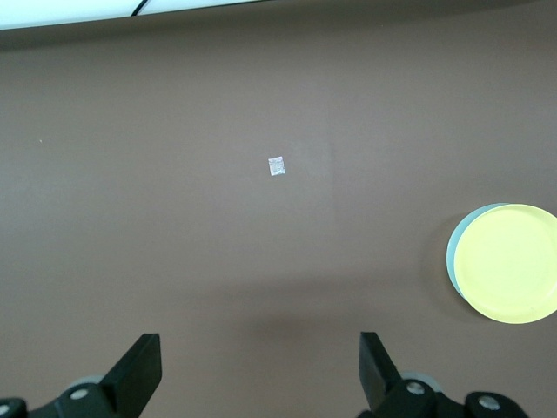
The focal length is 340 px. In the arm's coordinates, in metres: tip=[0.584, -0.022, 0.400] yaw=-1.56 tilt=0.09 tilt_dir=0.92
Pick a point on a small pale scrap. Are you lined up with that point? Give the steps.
Small pale scrap: at (275, 163)
Going straight down, the gripper lands at: (292, 242)
Gap right in the image ≈ -0.027 m
Gap up in the image ≈ 0.131 m
Image right, in the arm's axes = (cos(yaw), sin(yaw)) = (cos(-1.56), sin(-1.56)) = (0.011, -1.000)
Image up, in the arm's axes = (-sin(yaw), cos(yaw)) = (1.000, 0.011)
Move = gap right * image right + gap up * image up = -0.027 * (0.011, -1.000) + 0.131 * (1.000, 0.011) = (0.131, 0.028) m
Target = tip + move = (0.584, -0.022) + (0.131, 0.028) = (0.715, 0.006) m
Distance to move = sqrt(0.131^2 + 0.028^2) = 0.134 m
Lined up (within 0.02 m)? 0.134 >= 0.02, so no
